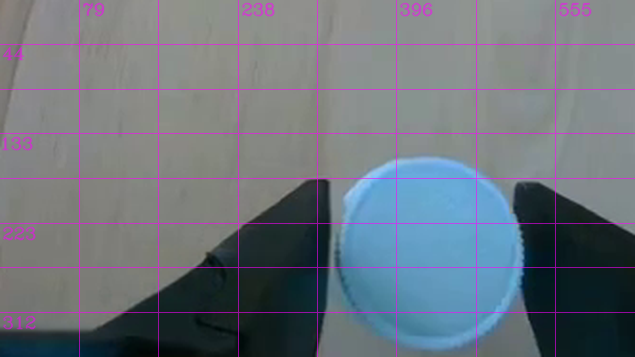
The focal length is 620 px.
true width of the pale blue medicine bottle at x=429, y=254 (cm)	2.6
